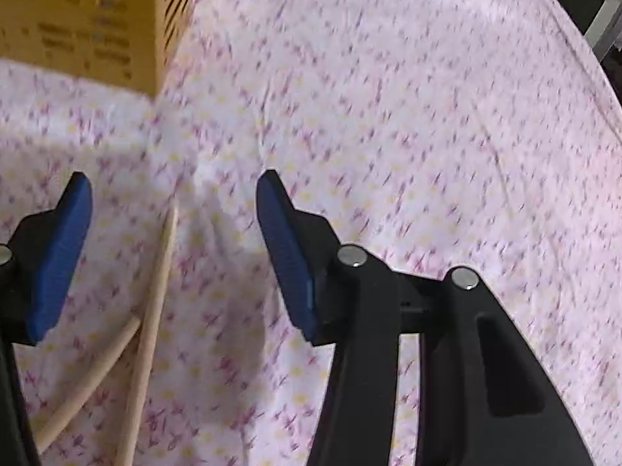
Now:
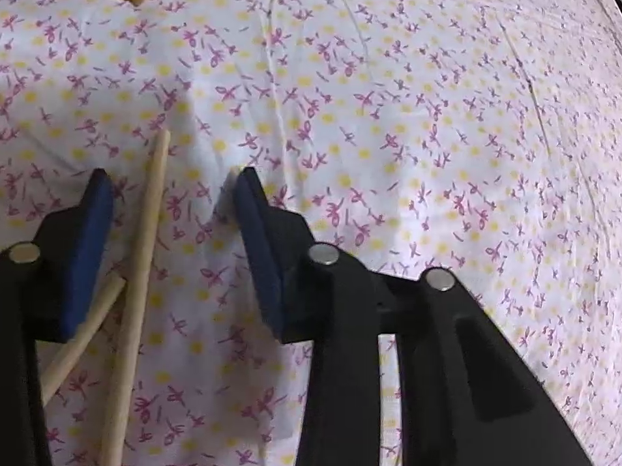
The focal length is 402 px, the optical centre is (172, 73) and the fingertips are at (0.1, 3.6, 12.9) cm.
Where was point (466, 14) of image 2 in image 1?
[440, 96]
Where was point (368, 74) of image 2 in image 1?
[343, 159]
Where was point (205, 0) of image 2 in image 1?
[210, 97]
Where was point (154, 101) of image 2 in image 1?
[166, 182]
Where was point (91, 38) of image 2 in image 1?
[115, 128]
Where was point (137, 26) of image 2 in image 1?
[153, 119]
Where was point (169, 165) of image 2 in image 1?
[178, 234]
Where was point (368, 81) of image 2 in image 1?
[343, 165]
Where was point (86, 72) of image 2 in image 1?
[111, 156]
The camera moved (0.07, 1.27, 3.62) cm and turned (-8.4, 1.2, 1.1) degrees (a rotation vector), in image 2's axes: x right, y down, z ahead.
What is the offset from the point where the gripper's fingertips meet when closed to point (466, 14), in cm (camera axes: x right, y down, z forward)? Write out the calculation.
Same point in image 1: (440, 96)
Lens distortion: too large to triangulate
Estimated depth: about 17.0 cm
Right of the camera: about 15.6 cm
Down from the camera: about -3.2 cm
From the fingertips = (right, down, depth) - fingertips = (15.6, -3.2, 17.0) - (0.1, 3.6, 12.9) = (15.5, -6.8, 4.1) cm
Between the fingers? no
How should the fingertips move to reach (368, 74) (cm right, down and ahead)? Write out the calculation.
Same point in image 1: (343, 159)
Lens distortion: large, but it mostly cancels out here
Corrected for the turn = (343, 159) rotated by (8.4, -1.2, -1.1) degrees = (331, 95)
Shift in x = 331 - 368 = -37 px
Pixels from centre = 331 - 172 = 159 px
Depth = (focal length * move right - pixels from centre * move ahead) / shift = (402 * 0.07 - 159 * 3.62) / (-37) = (28.14 - 575.58) / (-37) = -547.44 / (-37) = 14.8 cm
Right of the camera: about 7.9 cm
Down from the camera: about 0.0 cm
From the fingertips = (right, down, depth) - fingertips = (7.9, 0.0, 14.8) - (0.1, 3.6, 12.9) = (7.8, -3.6, 1.9) cm
Between the fingers? no
